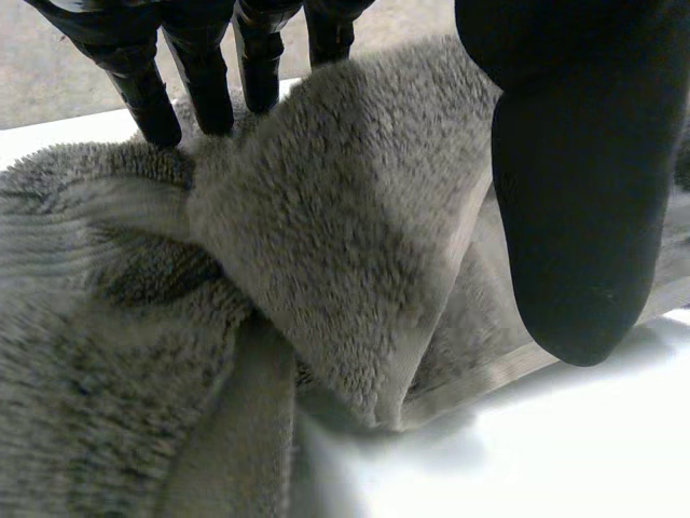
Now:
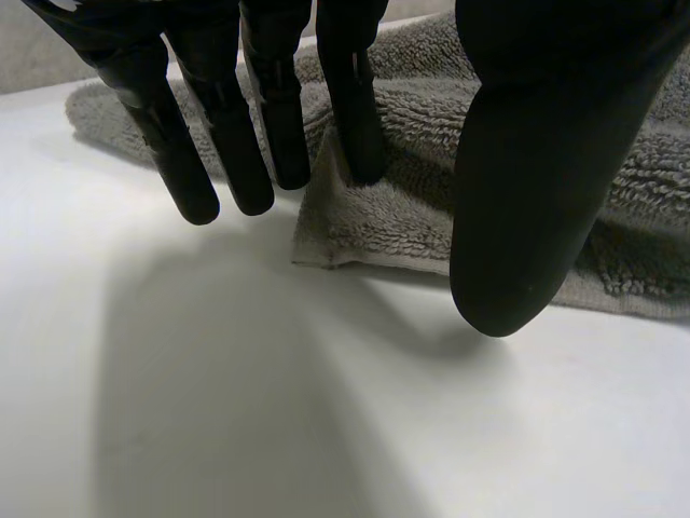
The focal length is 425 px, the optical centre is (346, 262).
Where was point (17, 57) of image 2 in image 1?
[17, 96]
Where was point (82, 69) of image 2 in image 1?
[77, 107]
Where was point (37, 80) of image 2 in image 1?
[34, 116]
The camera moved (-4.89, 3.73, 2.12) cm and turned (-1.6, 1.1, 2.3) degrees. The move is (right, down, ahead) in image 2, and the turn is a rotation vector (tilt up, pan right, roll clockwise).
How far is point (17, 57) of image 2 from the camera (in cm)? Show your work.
Same point in image 1: (17, 96)
Lens distortion: small
Corrected for the turn = (17, 96) rotated by (1.6, -1.1, -2.3) degrees = (-7, 93)
Shift in y = 93 - 57 = 36 px
Pixels from centre = 93 - 262 = -169 px
Depth = (focal length × move down - pixels from centre × move ahead) / shift = (425 × 3.73 - (-169) × 2.12) / 36 = (1585.25 - (-358.28)) / 36 = 1943.53 / 36 = 54.0 cm
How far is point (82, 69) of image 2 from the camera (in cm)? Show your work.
Same point in image 1: (77, 107)
Lens distortion: small
Corrected for the turn = (77, 107) rotated by (1.6, -1.1, -2.3) degrees = (56, 103)
Shift in y = 103 - 69 = 34 px
Pixels from centre = 103 - 262 = -159 px
Depth = (focal length × move down - pixels from centre × move ahead) / shift = (425 × 3.73 - (-159) × 2.12) / 34 = (1585.25 - (-337.08)) / 34 = 1922.33 / 34 = 56.5 cm
